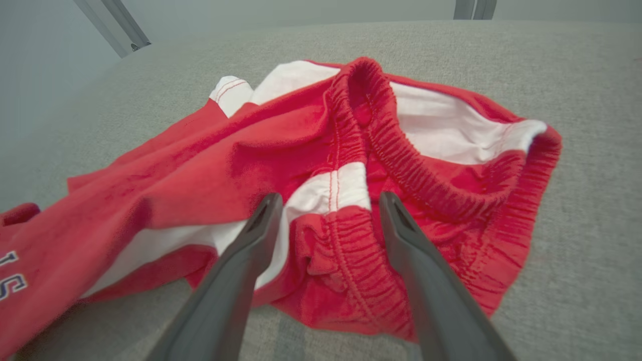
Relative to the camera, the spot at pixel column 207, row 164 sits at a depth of 9.4 centimeters.
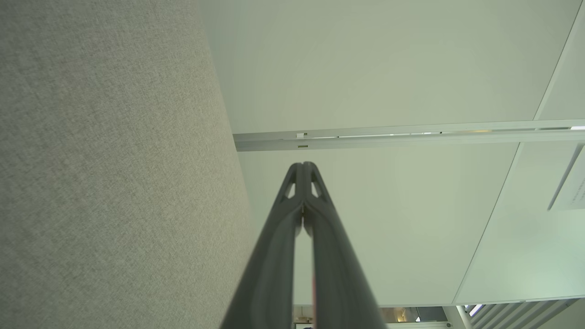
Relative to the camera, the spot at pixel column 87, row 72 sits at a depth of 14.8 centimeters.
